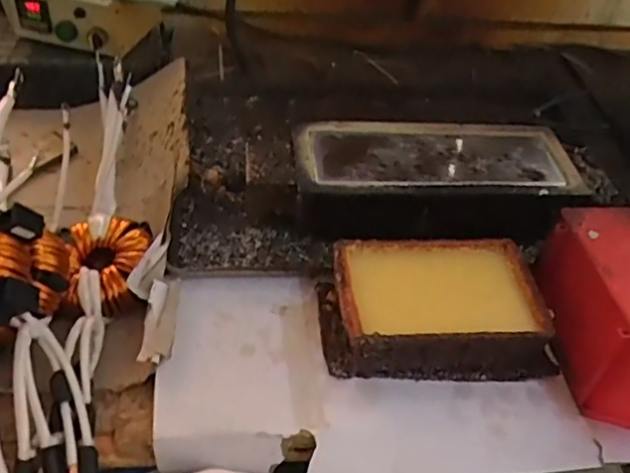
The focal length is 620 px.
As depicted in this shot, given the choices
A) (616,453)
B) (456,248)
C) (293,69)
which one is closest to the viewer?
(616,453)

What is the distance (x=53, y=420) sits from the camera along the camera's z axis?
0.55 m

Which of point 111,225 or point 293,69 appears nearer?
point 111,225

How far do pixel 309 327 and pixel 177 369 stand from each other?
0.14 meters

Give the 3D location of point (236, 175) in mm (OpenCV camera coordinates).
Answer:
(-94, -73, 744)

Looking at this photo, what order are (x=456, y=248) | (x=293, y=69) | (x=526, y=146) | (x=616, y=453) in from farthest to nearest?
(x=293, y=69) > (x=526, y=146) > (x=456, y=248) > (x=616, y=453)

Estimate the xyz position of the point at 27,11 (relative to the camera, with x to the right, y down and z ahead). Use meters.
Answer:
(-0.440, -0.344, 0.951)

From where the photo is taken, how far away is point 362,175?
2.398ft

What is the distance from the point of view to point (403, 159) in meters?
0.76

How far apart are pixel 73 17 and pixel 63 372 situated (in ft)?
1.95

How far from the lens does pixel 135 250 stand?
0.67 metres

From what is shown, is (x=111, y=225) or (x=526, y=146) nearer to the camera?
(x=111, y=225)

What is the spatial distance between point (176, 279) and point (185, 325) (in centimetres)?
5.9

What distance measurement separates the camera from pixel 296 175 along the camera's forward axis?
0.72 m

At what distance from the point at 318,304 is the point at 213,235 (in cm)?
16.7

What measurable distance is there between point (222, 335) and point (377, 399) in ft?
0.55

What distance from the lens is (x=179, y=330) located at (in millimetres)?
613

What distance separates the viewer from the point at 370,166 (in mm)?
742

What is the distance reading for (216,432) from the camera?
557 mm

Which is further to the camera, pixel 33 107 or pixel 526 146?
pixel 33 107

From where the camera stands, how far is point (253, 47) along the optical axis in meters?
1.14

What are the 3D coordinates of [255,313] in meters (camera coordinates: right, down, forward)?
(-0.063, 0.082, 0.661)

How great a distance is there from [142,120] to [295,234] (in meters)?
0.31
